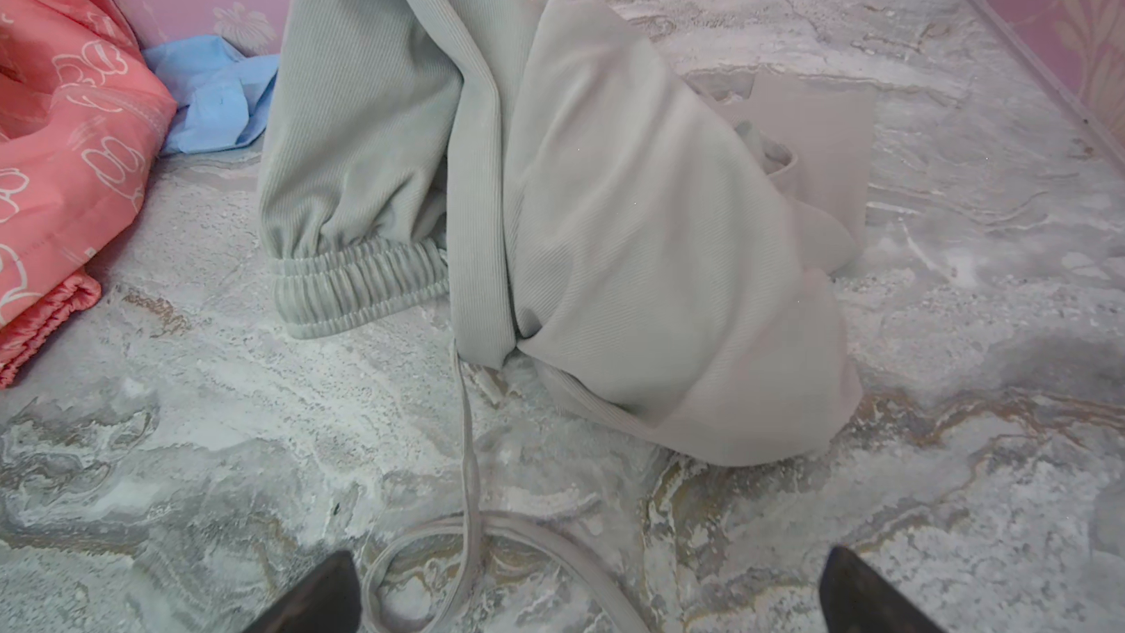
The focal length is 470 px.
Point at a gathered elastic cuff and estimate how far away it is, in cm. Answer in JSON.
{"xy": [354, 292], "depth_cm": 19.1}
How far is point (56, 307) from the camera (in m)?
0.29
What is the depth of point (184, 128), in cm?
38.3
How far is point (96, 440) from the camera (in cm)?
25.4
